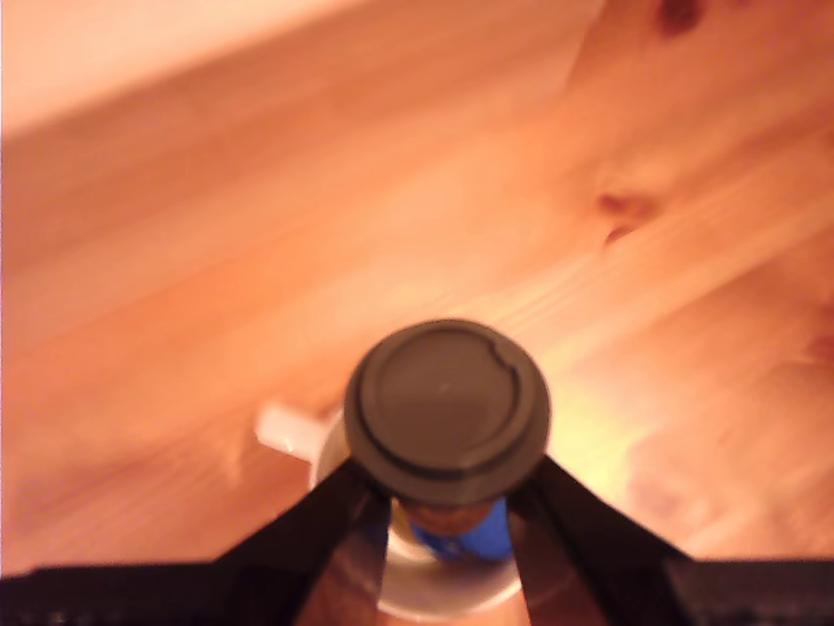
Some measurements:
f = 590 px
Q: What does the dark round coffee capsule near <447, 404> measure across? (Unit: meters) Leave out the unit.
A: 0.03
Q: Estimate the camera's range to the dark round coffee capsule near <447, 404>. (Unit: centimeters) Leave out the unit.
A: 9
